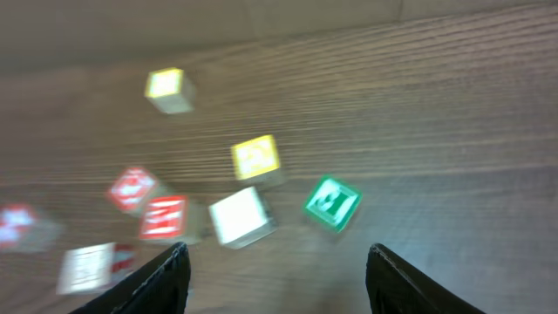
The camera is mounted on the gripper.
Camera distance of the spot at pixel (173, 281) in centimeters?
8.1 cm from the camera.
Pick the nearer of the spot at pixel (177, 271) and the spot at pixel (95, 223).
The spot at pixel (177, 271) is in front.
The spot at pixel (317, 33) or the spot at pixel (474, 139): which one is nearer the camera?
The spot at pixel (474, 139) is the nearer one.
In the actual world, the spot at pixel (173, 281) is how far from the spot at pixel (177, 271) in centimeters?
That's roughly 0.4 cm.
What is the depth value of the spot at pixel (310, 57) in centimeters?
Approximately 28.2 cm.
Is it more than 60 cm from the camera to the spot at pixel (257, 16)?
no
